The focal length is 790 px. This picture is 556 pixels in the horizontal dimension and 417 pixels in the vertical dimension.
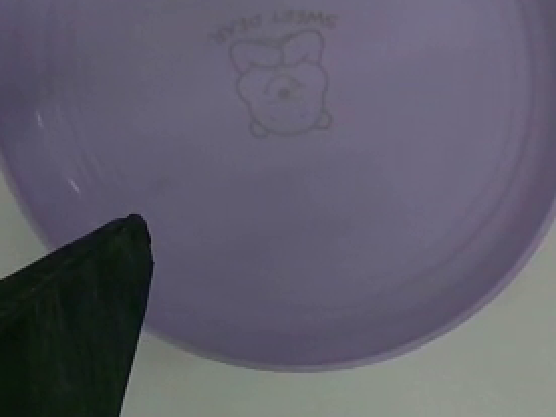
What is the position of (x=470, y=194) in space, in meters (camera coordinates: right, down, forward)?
(0.068, -0.005, 0.273)

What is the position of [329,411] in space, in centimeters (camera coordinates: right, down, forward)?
(2.1, 8.0, 32.0)

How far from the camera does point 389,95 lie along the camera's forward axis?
26.8cm

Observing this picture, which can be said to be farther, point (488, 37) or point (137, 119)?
point (137, 119)

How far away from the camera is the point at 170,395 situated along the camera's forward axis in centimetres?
33.5

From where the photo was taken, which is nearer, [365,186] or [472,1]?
[472,1]

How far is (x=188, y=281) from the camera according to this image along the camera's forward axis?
1.005ft

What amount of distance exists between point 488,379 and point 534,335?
0.084ft

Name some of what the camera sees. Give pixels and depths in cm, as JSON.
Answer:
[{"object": "lavender plate", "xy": [276, 59], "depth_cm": 27.3}]

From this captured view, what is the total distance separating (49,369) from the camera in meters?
0.113

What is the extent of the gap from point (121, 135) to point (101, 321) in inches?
6.91

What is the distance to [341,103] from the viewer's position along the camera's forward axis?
27.3 cm

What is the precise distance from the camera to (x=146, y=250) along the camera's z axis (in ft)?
0.508

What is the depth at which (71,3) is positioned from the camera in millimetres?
282

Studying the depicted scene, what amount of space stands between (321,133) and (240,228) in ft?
0.160

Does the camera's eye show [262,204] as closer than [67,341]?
No

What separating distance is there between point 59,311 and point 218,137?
0.178 metres

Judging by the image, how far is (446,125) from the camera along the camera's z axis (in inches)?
10.48
